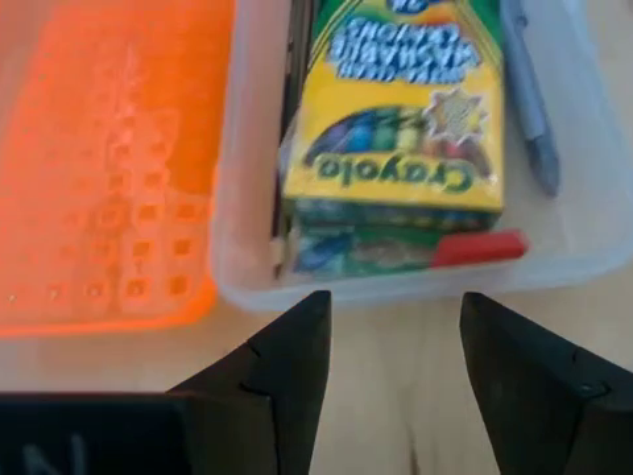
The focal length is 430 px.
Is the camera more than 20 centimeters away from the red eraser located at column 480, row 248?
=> no
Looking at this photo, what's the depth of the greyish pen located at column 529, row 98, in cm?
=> Its depth is about 16.1 centimeters.
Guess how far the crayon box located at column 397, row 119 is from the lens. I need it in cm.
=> It's 14.3 centimeters away.
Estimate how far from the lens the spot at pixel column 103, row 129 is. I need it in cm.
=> Its depth is about 22.0 centimeters.
